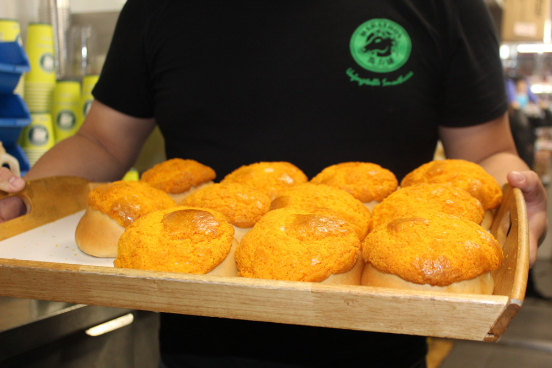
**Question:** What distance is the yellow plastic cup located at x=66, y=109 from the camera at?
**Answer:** approx. 84.1 cm

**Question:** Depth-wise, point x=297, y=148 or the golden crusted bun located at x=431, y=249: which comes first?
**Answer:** the golden crusted bun located at x=431, y=249

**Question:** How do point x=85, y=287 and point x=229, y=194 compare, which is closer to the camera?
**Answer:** point x=85, y=287

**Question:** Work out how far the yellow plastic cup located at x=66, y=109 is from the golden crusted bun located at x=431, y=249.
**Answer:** approx. 58.5 cm

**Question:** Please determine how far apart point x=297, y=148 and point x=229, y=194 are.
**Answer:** approx. 16.4 cm

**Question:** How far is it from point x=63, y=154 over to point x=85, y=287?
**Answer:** approx. 27.0 cm

